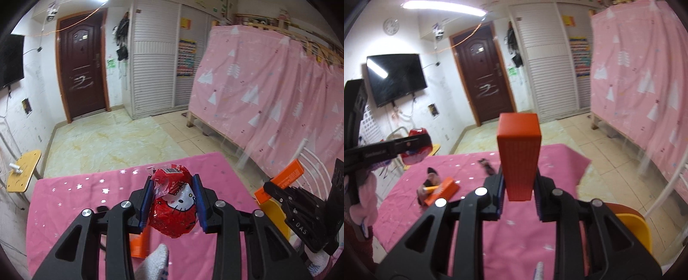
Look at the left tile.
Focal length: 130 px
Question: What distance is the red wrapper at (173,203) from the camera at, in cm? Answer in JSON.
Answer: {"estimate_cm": 9.5}

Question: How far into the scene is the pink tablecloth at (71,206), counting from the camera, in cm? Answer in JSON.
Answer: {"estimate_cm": 20.8}

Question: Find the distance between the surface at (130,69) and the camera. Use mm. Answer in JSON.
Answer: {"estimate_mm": 1519}

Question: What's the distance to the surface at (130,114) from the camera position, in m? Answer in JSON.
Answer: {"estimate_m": 2.067}

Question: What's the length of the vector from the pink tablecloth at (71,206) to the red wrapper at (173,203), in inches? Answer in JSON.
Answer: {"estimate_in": 10.6}

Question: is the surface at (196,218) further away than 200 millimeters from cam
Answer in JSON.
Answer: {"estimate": false}

